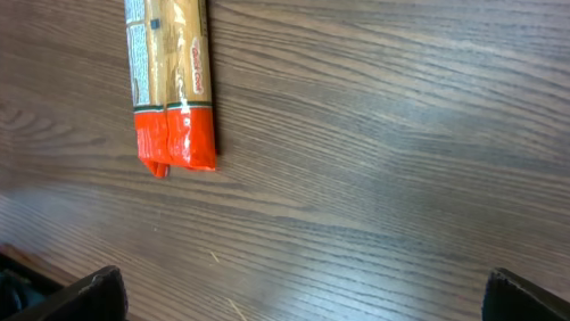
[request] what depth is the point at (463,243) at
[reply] approx. 28.9 centimeters
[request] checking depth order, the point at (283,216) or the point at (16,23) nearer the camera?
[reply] the point at (283,216)
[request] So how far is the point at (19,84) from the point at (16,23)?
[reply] approx. 7.4 centimeters
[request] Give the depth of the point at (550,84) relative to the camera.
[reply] approx. 25.3 centimeters
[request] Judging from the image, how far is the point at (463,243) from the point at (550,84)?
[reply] approx. 13.4 centimeters
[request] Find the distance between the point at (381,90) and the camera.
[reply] approx. 30.0 centimeters
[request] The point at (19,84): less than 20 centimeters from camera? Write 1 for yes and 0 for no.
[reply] 0
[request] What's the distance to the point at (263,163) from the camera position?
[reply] approx. 35.0 centimeters
